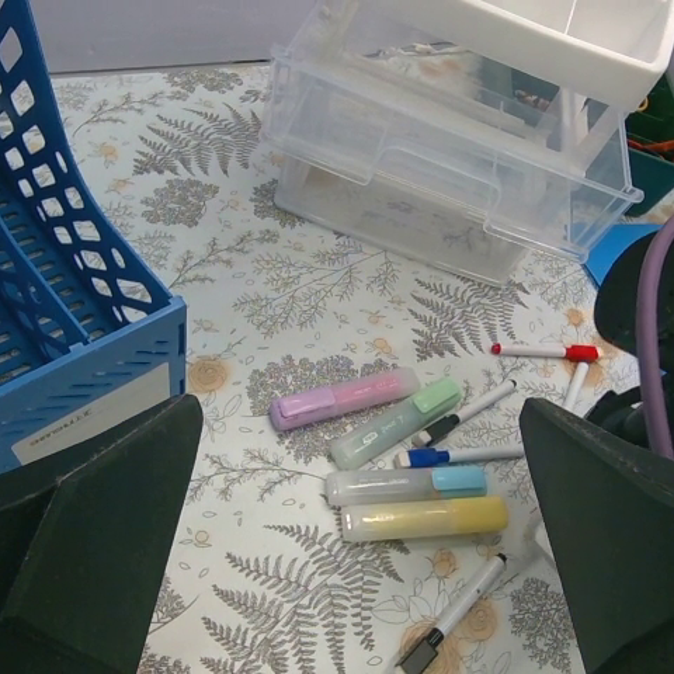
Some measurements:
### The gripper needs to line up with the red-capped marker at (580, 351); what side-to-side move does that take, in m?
Right by 0.196 m.

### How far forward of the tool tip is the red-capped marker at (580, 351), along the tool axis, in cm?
Approximately 23.3 cm.

